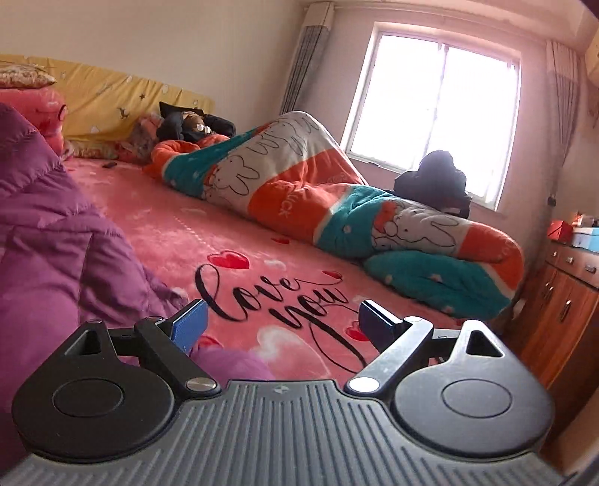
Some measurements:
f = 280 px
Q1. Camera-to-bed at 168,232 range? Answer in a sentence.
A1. The picture puts the bed at 168,232 at a depth of 44.4 cm.

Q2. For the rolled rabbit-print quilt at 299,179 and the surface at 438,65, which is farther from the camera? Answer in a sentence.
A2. Measured from the camera, the farther of the rolled rabbit-print quilt at 299,179 and the surface at 438,65 is the surface at 438,65.

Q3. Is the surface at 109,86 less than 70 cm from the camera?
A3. No.

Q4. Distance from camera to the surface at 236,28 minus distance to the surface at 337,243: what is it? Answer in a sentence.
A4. Along the optical axis, the surface at 236,28 is offset behind the surface at 337,243 by 91.3 cm.

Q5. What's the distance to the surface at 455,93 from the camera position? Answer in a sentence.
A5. The depth of the surface at 455,93 is 154.9 cm.

